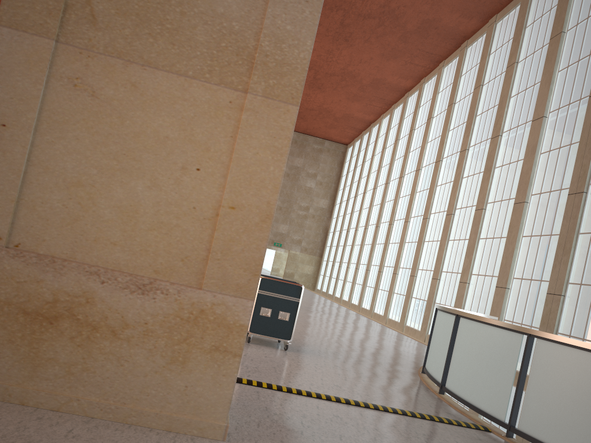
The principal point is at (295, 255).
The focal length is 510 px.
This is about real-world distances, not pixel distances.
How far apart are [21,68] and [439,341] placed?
949 cm

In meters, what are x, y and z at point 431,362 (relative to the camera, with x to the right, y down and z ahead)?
(3.12, 2.47, 11.73)

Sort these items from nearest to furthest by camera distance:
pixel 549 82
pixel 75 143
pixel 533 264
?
pixel 75 143
pixel 533 264
pixel 549 82

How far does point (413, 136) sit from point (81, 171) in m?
34.2

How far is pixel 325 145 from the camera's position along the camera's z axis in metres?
59.9

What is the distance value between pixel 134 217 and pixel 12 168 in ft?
4.03

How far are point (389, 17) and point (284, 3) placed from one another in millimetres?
27521

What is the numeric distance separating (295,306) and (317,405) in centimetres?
423

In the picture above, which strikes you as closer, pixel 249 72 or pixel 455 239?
pixel 249 72

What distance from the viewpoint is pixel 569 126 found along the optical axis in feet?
61.4

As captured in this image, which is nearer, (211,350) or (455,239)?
(211,350)

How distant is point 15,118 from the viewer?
4933 mm

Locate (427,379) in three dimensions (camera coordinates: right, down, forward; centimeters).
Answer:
(308, 290, 1193)

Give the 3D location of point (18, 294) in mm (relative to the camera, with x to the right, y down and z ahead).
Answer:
(-2679, 383, 4945)

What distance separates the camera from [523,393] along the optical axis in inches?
702

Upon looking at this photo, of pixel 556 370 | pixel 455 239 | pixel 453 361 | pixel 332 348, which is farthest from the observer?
pixel 455 239

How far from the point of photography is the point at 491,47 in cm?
2698

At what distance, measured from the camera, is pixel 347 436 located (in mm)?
6263

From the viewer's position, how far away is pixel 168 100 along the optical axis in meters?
5.15

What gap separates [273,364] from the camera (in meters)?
9.70

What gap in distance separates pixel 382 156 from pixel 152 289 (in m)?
40.2

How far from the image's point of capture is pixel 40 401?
16.2 ft

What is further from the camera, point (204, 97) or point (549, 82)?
point (549, 82)
